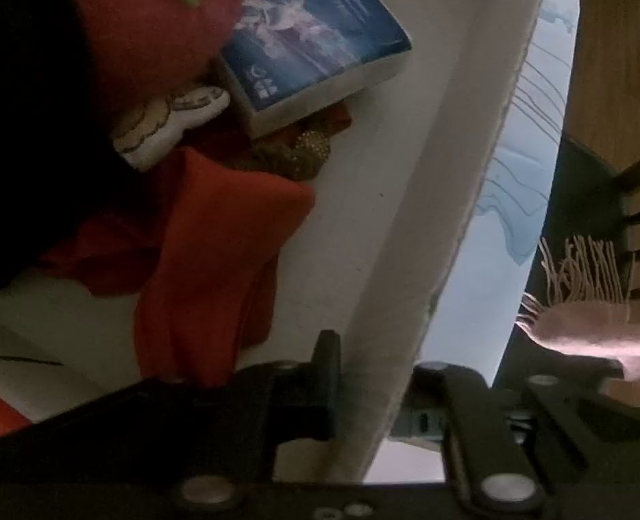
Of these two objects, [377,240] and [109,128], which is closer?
[109,128]

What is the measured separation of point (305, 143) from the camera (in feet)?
0.657

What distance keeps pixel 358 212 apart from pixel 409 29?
0.105 m

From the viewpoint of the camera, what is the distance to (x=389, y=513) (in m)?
0.052

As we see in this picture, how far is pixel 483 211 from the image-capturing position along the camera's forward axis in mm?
229

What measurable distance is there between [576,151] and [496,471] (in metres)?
0.651

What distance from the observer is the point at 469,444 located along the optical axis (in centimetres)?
6.8

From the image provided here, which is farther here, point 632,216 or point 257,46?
point 632,216

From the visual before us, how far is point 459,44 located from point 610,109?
3.705 ft

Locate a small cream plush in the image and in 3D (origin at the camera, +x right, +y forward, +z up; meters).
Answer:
[166,122], at (-0.049, 0.151, 0.042)

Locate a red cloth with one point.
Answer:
[207, 249]

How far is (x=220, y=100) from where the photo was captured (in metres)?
0.164

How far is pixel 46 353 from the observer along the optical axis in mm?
191

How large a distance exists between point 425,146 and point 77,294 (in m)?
0.167

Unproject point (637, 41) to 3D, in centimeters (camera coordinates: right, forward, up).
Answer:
(93.2, 119.3, 63.7)

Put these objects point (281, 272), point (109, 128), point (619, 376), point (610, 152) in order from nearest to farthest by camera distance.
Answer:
point (109, 128) < point (281, 272) < point (619, 376) < point (610, 152)

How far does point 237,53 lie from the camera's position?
0.170m

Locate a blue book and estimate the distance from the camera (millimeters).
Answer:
[317, 43], 178 millimeters

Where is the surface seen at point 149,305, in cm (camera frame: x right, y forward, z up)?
(-5.2, 15.0, -1.4)

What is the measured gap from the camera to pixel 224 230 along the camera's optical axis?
15.1 centimetres
